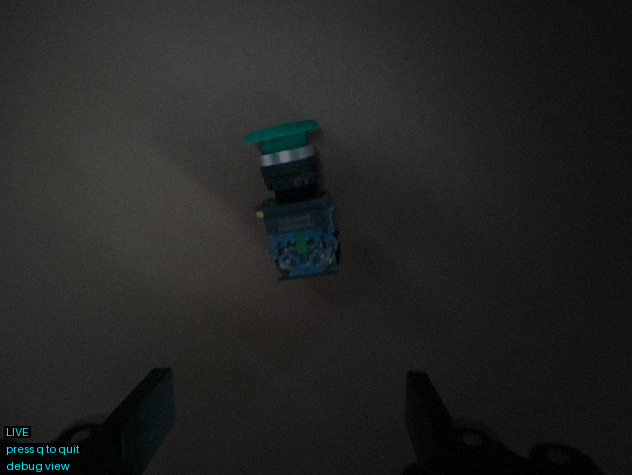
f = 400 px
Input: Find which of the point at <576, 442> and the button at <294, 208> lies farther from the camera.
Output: point at <576, 442>
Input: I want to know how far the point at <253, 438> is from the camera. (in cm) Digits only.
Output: 26.3
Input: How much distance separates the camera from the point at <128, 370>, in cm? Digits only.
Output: 26.2
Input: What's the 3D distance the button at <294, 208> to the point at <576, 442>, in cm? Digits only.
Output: 22.4
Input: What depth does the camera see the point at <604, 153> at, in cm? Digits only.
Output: 20.2
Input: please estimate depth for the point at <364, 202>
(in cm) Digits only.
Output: 22.1
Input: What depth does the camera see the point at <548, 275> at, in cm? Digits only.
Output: 21.8
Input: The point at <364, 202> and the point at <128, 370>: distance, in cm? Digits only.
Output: 19.0
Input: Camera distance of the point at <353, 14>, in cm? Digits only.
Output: 20.0
